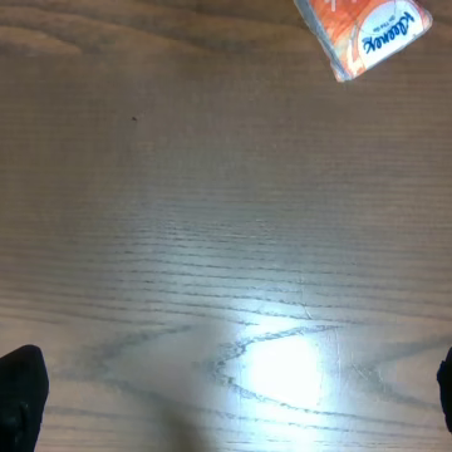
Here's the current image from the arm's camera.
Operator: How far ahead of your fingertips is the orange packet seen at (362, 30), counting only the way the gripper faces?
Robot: 0.160 meters forward.
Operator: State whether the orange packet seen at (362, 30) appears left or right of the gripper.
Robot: Hmm, right.
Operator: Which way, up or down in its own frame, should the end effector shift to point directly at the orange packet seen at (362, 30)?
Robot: Shift up.
